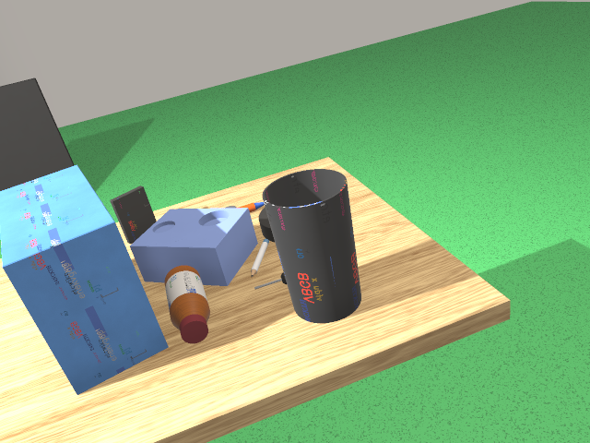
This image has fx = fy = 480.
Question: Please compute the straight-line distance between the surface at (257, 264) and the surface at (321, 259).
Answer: 18 centimetres

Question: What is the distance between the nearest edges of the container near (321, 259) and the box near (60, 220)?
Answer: 15 centimetres

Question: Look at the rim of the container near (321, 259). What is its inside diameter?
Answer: 8 centimetres

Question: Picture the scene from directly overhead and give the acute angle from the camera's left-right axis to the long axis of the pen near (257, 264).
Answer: 80°

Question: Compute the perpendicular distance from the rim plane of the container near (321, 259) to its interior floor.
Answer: 14 centimetres

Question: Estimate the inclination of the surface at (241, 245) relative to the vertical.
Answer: 0°

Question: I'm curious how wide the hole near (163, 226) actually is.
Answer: 3 centimetres

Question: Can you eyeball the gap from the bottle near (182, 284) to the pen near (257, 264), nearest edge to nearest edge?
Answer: 6 centimetres

